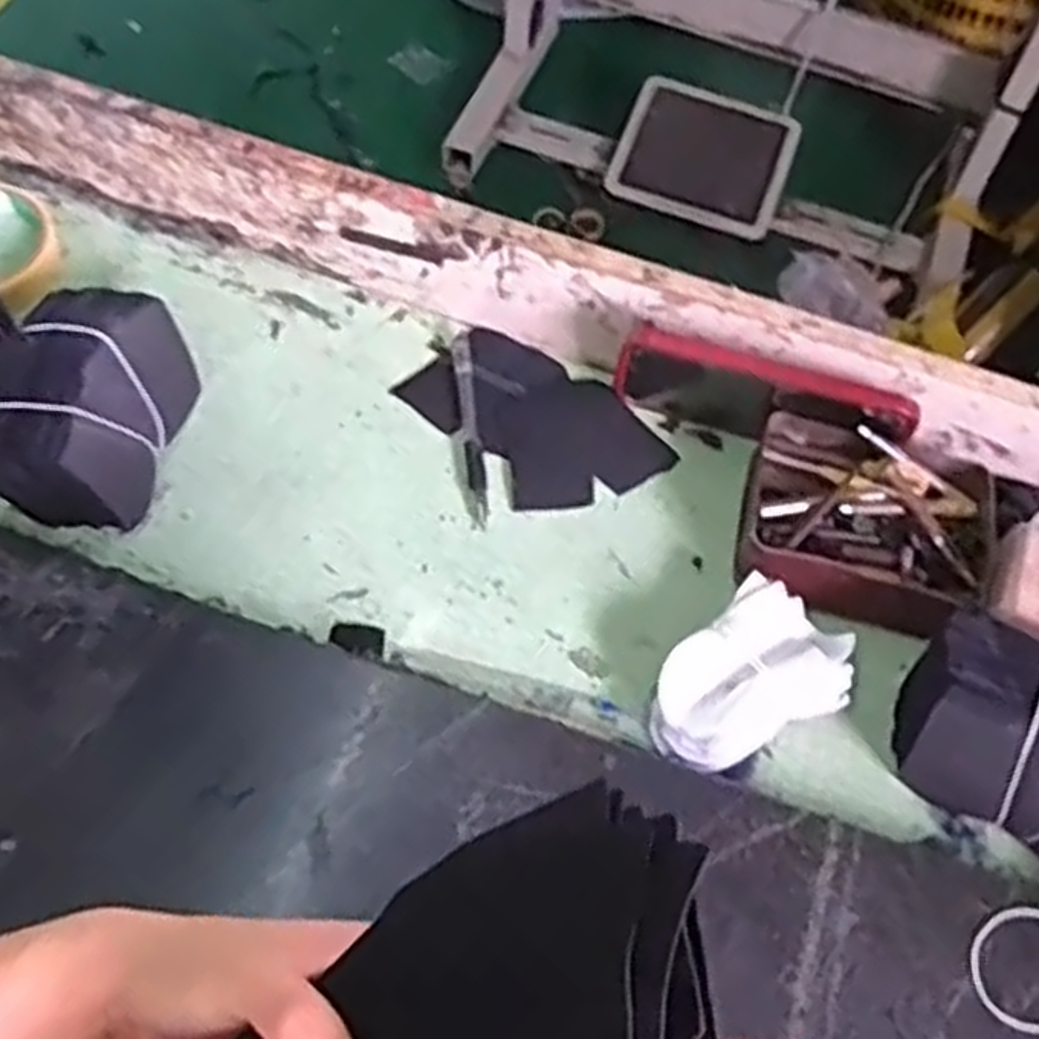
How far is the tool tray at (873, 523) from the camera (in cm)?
59.7
